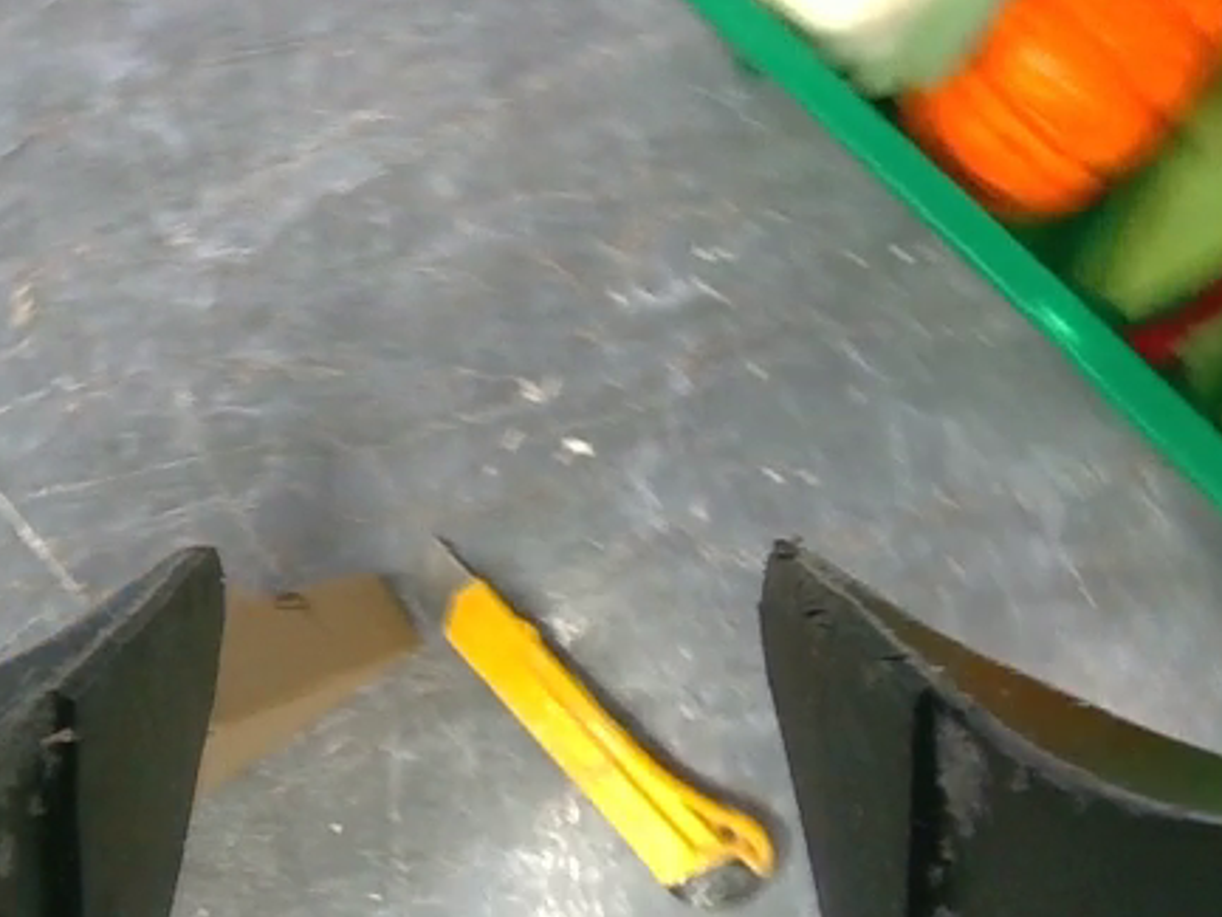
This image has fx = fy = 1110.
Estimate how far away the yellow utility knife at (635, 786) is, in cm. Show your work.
Actual span ≈ 12.7 cm
Endpoints: (443, 614), (752, 890)
Apparent span = √((752 - 443)² + (890 - 614)²) = 414 px
Depth = focal length × actual span / apparent span = 1110 × 12.7 / 414 = 34.1 cm
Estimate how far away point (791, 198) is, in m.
0.349
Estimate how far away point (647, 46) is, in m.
0.373
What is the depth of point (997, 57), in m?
0.259
